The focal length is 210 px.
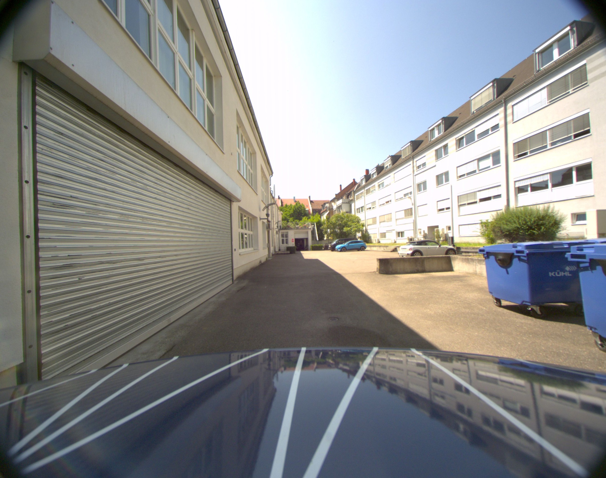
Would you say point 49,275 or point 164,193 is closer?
point 49,275

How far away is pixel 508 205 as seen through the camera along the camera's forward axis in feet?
57.6

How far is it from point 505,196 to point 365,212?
27.4 metres

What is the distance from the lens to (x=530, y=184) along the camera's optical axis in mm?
16129

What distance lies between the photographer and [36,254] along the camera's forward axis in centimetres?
208

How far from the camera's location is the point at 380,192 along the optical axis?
126 feet

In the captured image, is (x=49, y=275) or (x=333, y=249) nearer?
(x=49, y=275)

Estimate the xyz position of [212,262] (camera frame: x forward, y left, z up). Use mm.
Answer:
(6347, 2726, -637)

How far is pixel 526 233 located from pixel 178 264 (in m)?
17.4

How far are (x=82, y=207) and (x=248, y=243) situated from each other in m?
9.82

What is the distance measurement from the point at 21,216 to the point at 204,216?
3.98 meters

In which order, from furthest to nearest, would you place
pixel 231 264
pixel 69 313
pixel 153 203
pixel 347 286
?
pixel 231 264
pixel 347 286
pixel 153 203
pixel 69 313

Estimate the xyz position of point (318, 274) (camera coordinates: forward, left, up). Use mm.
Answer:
(10323, -690, -1592)

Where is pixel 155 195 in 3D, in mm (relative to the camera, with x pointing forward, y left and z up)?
(3822, 2673, 829)

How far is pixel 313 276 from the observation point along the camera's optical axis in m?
9.37

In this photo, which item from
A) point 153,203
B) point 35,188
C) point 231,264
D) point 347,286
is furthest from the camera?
point 231,264

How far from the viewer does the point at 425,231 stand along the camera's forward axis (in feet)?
88.9

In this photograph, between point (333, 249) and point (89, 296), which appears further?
point (333, 249)

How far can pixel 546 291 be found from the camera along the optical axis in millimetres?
3594

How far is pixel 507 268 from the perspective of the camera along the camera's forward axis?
13.0ft

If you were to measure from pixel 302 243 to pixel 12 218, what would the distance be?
47121mm

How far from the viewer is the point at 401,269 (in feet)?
28.9

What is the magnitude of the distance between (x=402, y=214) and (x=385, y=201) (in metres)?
5.89
